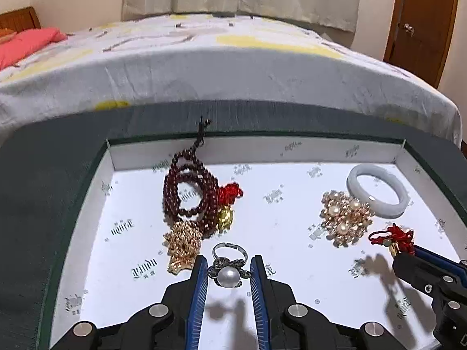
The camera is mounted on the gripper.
Prompt: longest dimension the gold brooch at pixel (183, 243)
Measure in mm. Just the number.
Response: 33

Prompt: What's the depth to the bed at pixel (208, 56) in mm? Just the number.
Response: 370

Prompt: Tell me the distance from the viewpoint to the pearl cluster brooch at pixel (344, 216). Measure in mm. Just the number.
Response: 185

